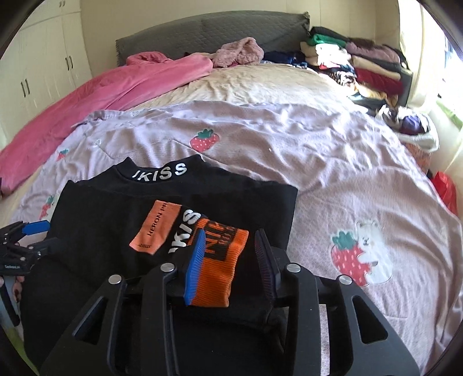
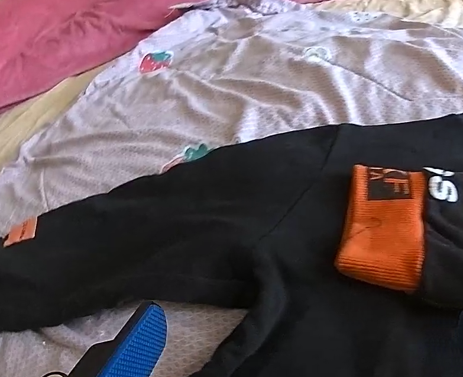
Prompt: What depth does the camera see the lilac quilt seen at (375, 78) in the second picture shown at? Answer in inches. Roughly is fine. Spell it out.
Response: Fourteen inches.

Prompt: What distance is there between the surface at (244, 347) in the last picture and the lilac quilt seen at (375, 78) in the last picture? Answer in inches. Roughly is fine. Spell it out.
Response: Twelve inches.

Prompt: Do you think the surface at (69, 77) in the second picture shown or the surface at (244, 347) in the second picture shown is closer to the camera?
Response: The surface at (244, 347) in the second picture shown.

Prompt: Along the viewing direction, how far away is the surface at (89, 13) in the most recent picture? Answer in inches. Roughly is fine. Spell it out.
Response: Twenty-seven inches.

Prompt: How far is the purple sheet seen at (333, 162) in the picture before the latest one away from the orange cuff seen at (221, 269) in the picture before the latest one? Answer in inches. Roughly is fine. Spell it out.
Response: Nine inches.

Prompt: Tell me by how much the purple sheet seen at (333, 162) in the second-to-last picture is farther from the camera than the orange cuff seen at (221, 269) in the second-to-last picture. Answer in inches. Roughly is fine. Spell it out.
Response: Four inches.

